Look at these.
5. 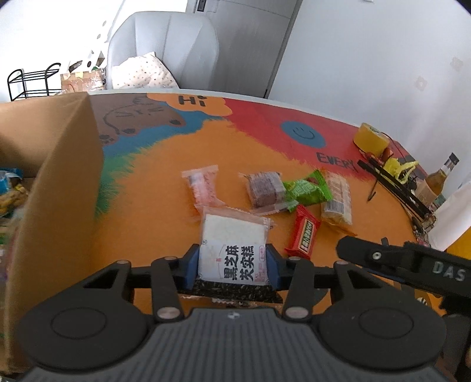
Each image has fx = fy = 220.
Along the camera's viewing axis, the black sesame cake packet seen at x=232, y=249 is 137 mm out.
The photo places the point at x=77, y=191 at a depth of 126 mm.
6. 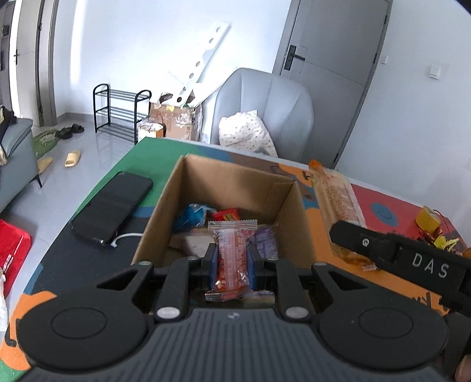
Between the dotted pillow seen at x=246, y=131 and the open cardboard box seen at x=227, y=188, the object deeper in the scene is the dotted pillow.
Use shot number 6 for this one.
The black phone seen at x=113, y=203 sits 303 mm from the camera.
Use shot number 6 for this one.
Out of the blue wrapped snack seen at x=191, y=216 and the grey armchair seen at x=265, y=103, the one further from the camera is the grey armchair.
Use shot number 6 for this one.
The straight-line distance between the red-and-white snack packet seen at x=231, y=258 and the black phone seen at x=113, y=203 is 248 mm.
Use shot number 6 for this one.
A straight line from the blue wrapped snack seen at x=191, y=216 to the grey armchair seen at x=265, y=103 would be 891 mm long.
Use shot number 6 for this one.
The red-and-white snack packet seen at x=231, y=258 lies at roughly 139 mm from the camera.
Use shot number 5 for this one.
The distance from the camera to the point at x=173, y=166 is 249 mm.
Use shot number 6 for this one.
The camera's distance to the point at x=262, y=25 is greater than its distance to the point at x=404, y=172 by 352 mm.
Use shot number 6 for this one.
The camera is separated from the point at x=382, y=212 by 465 mm.
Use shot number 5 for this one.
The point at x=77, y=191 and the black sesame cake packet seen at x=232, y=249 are 115 mm apart.
